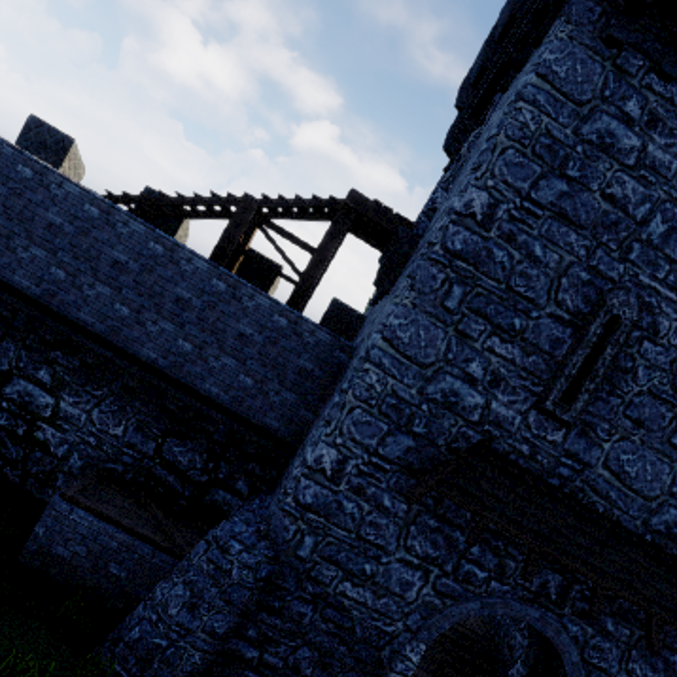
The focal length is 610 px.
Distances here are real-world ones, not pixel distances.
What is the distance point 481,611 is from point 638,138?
27.7 feet

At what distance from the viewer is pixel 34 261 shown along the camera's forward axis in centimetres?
1318

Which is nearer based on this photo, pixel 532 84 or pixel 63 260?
pixel 532 84

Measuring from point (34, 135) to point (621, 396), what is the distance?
1629 centimetres

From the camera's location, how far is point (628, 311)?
33.5 ft

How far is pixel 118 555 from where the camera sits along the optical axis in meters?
11.2

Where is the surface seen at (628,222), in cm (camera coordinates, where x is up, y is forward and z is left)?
(189, 1038, -488)

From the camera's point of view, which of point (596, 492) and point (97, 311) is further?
point (97, 311)

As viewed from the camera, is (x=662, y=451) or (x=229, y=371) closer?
(x=662, y=451)

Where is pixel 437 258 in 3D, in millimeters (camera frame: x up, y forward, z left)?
(1279, 10344, -1665)

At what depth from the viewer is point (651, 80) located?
1043 centimetres

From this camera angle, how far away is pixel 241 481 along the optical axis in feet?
45.0

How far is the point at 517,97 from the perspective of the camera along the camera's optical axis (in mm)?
10614

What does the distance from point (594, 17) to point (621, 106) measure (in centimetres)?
145

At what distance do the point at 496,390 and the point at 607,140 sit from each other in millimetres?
4481

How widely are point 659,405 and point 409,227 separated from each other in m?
6.40

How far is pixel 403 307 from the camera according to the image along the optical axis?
33.9 ft

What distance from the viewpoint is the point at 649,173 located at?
410 inches

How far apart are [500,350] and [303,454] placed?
3.85m

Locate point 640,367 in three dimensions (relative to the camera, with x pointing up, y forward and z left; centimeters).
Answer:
(-55, 1034, -520)

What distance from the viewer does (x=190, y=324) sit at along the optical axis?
43.5 feet
